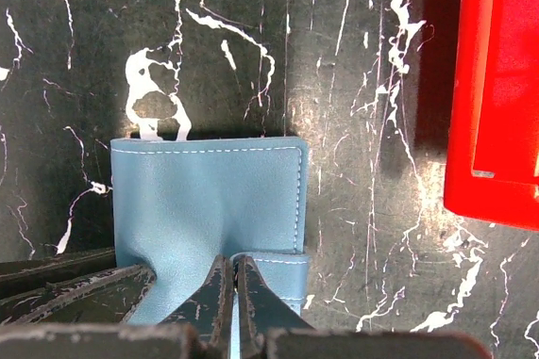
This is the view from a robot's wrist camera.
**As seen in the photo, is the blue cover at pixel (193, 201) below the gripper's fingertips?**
No.

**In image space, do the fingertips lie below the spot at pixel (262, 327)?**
No.

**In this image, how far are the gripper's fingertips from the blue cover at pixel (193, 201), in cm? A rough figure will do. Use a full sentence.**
The distance from the fingertips to the blue cover is 3 cm.

